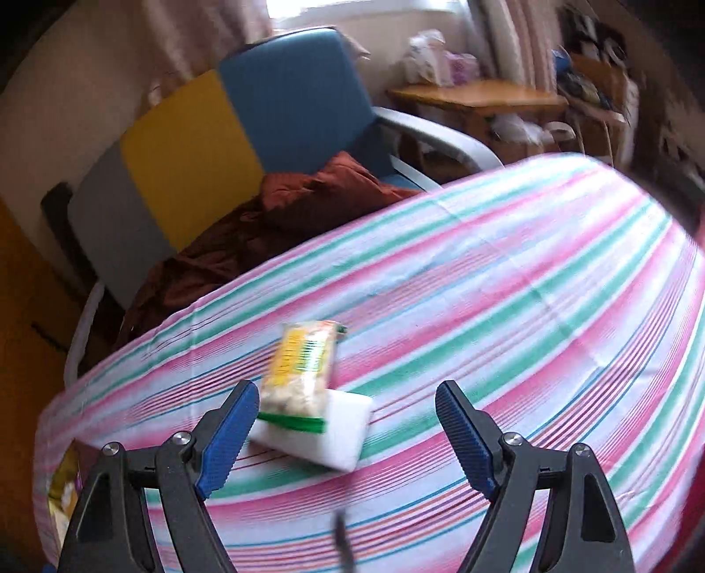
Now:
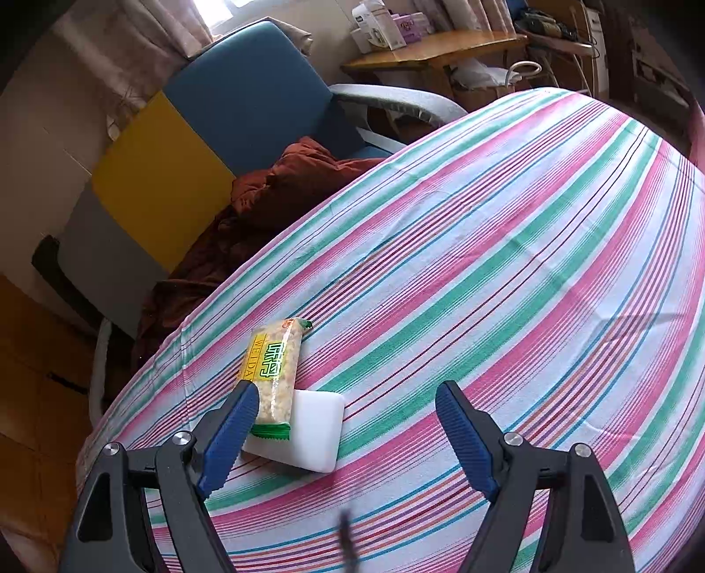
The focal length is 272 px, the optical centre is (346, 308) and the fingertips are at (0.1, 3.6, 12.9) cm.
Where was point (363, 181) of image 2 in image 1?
[407, 210]
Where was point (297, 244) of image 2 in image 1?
[334, 253]
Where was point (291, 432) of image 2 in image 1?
[323, 427]
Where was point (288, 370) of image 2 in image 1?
[325, 368]
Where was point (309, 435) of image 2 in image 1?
[334, 433]
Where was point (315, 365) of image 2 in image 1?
[348, 369]
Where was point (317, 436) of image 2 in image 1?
[345, 435]
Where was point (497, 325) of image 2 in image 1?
[514, 359]
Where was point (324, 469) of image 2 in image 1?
[345, 467]
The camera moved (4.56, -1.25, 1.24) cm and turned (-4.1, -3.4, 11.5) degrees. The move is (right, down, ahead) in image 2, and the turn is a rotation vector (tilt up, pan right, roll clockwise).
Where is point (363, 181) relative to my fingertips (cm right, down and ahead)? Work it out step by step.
Match in image 1: (407, 210)
Lens distortion: small
Corrected for the turn = (407, 210) rotated by (4.1, 3.4, -11.5) degrees = (402, 174)
Shift in x = 402 - 363 = 39 px
Pixels from centre = 402 - 346 = 56 px
Depth = (focal length · move right - pixels from centre · move ahead) / shift = (272 · 4.56 - 56 · 1.24) / 39 = (1240.32 - 69.44) / 39 = 1170.88 / 39 = 30.0 cm
Right of the camera ≈ 2.0 cm
Down from the camera ≈ -15.2 cm
Offset = (right, down, depth) - fingertips = (2.0, -15.2, 30.0) - (0.1, 3.6, 12.9) = (1.9, -18.8, 17.1) cm
Between the fingers? no
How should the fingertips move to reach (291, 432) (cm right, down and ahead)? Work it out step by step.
Match in image 1: (323, 427)
Lens distortion: small
Corrected for the turn = (323, 427) rotated by (4.1, 3.4, -11.5) degrees = (361, 405)
Shift in x = 361 - 291 = 70 px
Pixels from centre = 361 - 346 = 15 px
Depth = (focal length · move right - pixels from centre · move ahead) / shift = (272 · 4.56 - 15 · 1.24) / 70 = (1240.32 - 18.6) / 70 = 1221.72 / 70 = 17.5 cm
Right of the camera ≈ -3.9 cm
Down from the camera ≈ 8.9 cm
Offset = (right, down, depth) - fingertips = (-3.9, 8.9, 17.5) - (0.1, 3.6, 12.9) = (-4.0, 5.3, 4.6) cm
Between the fingers? no
